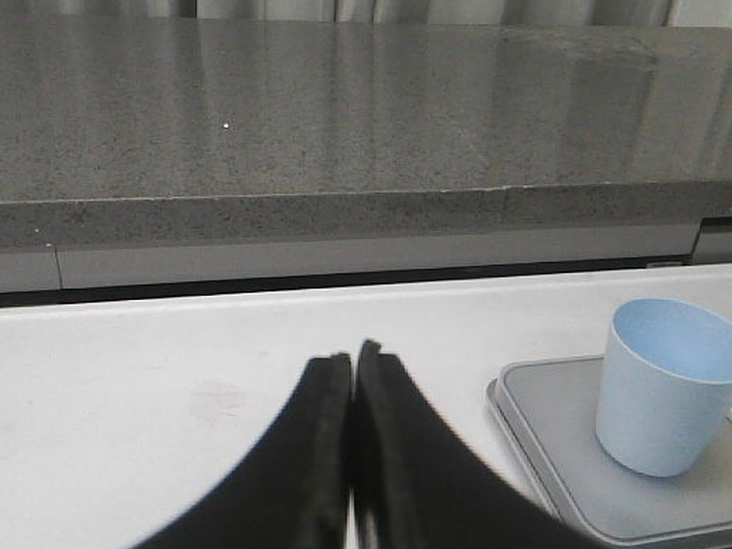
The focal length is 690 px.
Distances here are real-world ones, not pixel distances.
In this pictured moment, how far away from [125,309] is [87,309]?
3.0 cm

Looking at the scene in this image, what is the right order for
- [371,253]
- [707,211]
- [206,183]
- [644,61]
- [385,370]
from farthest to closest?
[644,61] → [707,211] → [371,253] → [206,183] → [385,370]

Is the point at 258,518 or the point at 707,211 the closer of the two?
the point at 258,518

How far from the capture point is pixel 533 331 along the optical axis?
0.59m

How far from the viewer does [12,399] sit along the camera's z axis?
47.6cm

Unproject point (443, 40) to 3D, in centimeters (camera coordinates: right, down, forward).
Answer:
(11.8, -35.5, 104.2)

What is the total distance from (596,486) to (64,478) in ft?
1.02

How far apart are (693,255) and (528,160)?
0.667 ft

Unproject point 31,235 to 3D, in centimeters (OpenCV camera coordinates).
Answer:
(-25.6, -3.0, 53.0)

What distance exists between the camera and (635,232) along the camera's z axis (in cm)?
67.2

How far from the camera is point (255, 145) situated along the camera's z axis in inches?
25.18

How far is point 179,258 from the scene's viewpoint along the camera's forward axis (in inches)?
22.56

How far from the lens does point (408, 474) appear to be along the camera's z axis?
0.08m

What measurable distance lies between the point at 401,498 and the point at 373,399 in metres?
0.03

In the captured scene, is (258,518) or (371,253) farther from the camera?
(371,253)

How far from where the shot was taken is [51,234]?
53.3 centimetres

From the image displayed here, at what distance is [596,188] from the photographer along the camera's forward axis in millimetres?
619

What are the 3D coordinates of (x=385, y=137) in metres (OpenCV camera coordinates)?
(0.019, -0.134, 0.675)

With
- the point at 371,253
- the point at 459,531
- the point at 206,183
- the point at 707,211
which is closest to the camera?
the point at 459,531

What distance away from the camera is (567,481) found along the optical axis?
40.2cm

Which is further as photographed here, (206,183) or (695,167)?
(695,167)

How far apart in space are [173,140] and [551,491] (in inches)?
17.27

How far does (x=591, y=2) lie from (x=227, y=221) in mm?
911
